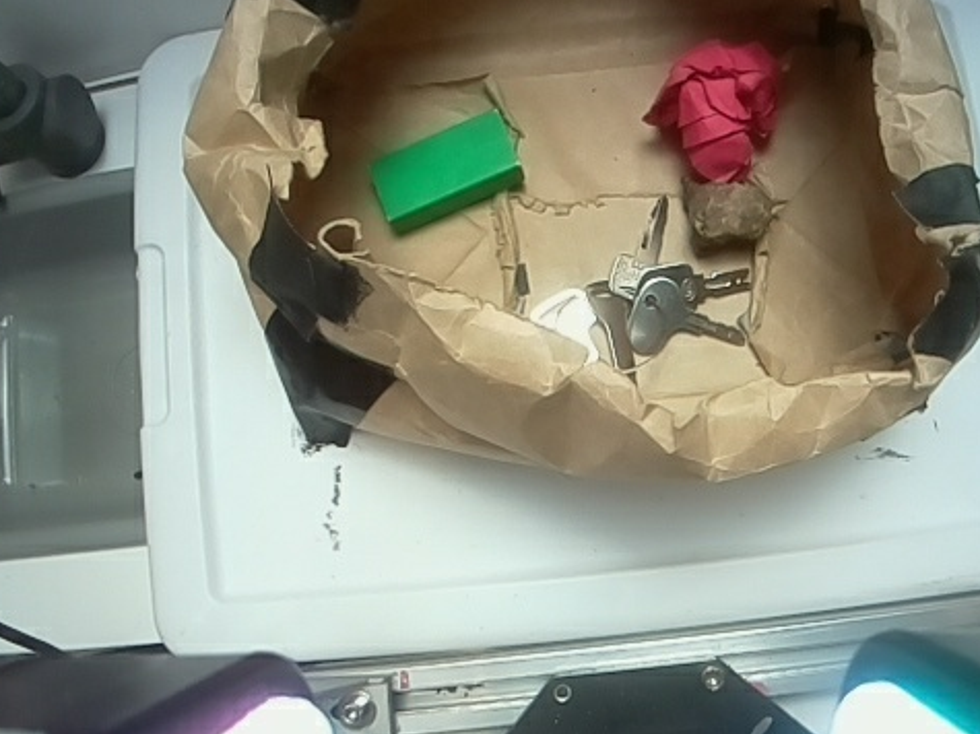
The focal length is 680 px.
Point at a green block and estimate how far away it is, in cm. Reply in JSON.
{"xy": [444, 172], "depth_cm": 28.8}
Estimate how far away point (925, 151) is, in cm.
19.8
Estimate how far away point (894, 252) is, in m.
0.286
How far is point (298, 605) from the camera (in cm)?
28.6
